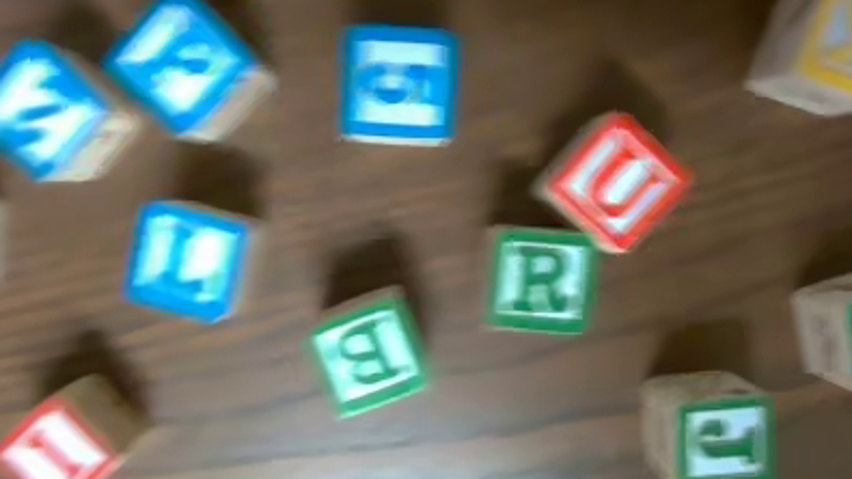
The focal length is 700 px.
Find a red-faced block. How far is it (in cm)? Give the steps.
Position in the image: (76, 434)
Edges: (35, 408), (104, 477)
Apparent size = √((104 − 35)² + (477 − 408)²) = 98 px
True size ≈ 3.0 cm
Depth = focal length × true size / apparent size = 700 × 3.0 / 98 = 21.4 cm
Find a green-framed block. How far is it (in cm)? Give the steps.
Position in the image: (546, 259)
Edges: (490, 277), (596, 284)
Apparent size = √((596 − 490)² + (284 − 277)²) = 106 px
True size ≈ 3.1 cm
Depth = focal length × true size / apparent size = 700 × 3.1 / 106 = 20.5 cm
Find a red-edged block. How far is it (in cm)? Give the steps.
Position in the image: (613, 184)
Edges: (571, 145), (658, 223)
Apparent size = √((658 − 571)² + (223 − 145)²) = 117 px
True size ≈ 3.4 cm
Depth = focal length × true size / apparent size = 700 × 3.4 / 117 = 20.3 cm
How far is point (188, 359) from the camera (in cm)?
24.7
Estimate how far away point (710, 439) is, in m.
0.218
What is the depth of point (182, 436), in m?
0.253
